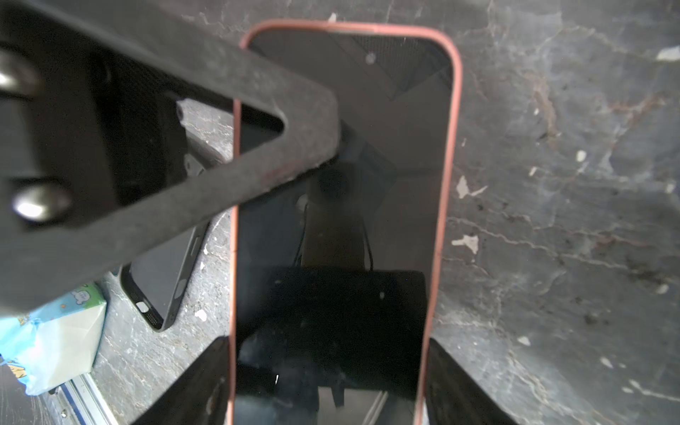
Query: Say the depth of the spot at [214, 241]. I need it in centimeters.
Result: 18.0 centimeters
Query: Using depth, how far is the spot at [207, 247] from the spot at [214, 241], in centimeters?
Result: 1.0 centimeters
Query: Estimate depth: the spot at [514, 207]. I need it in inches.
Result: 4.1 inches
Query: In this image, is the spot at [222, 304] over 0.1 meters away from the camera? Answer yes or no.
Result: Yes
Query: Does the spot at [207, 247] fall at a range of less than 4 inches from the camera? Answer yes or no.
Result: No
